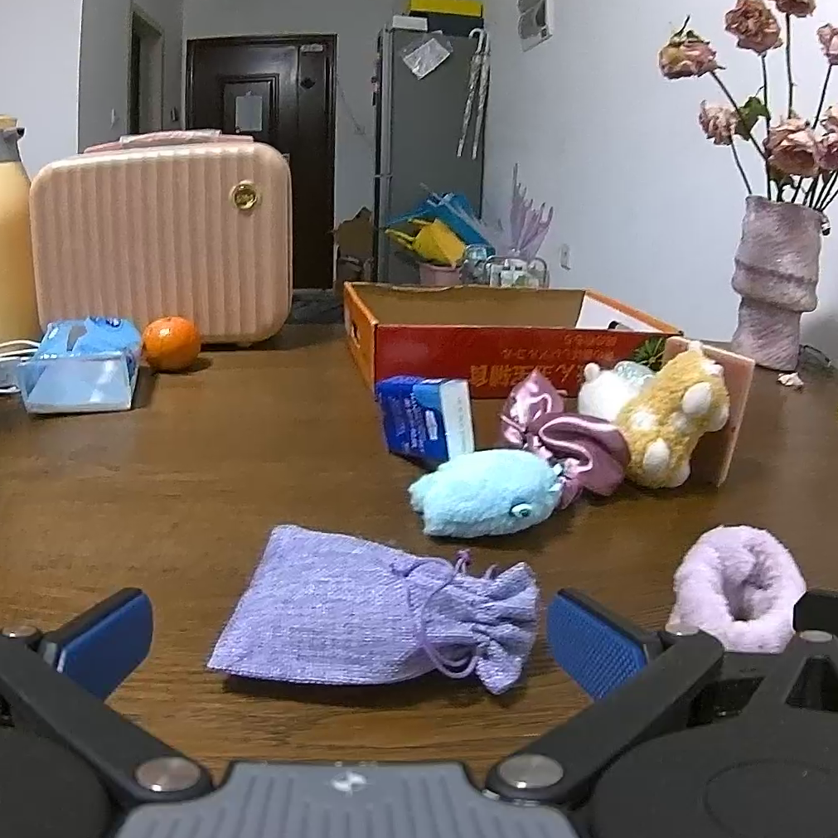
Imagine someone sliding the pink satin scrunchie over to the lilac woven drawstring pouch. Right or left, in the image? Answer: left
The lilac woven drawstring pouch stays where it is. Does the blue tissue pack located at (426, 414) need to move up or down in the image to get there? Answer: down
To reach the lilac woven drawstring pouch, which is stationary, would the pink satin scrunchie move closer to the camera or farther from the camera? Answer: closer
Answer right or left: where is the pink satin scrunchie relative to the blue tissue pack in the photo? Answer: right
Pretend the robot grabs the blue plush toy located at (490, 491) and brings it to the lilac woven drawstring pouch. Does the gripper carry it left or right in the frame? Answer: left
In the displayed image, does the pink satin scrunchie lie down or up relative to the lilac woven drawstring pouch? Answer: up
